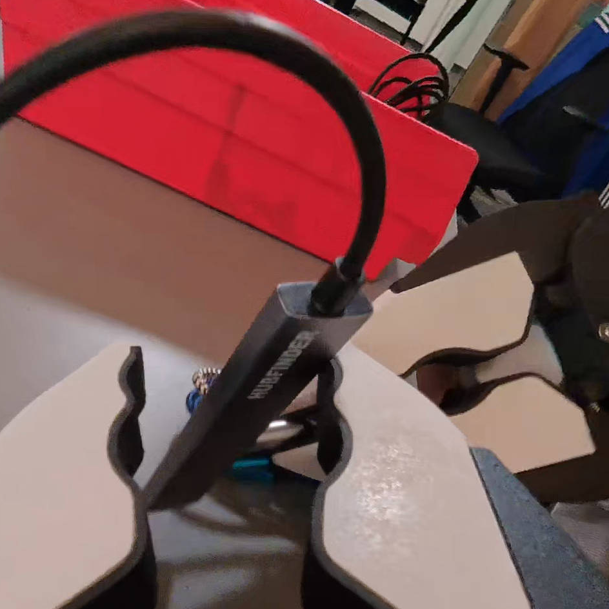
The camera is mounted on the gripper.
How far from the camera would you say point (133, 302) is?
A. 54.3 cm
B. 25.4 cm
C. 247.6 cm
D. 115.9 cm
B
Am I right that point (8, 153) is closer to the camera than point (584, 439), or not?
A. Yes
B. No
B
Which object has the greater depth, point (608, 306) or point (529, 547)?
A. point (529, 547)
B. point (608, 306)
B
